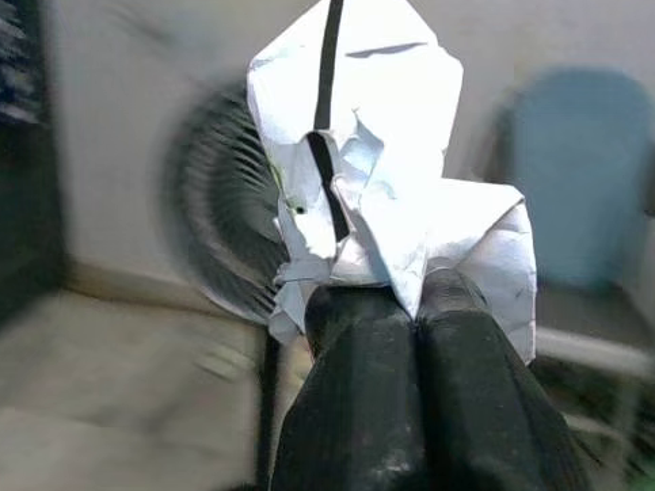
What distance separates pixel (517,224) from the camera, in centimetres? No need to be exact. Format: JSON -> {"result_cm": 10}
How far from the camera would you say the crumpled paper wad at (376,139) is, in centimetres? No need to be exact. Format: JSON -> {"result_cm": 9}
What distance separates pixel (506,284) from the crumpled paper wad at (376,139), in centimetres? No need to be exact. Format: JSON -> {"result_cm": 4}
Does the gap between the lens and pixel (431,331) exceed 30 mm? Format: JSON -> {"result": true}
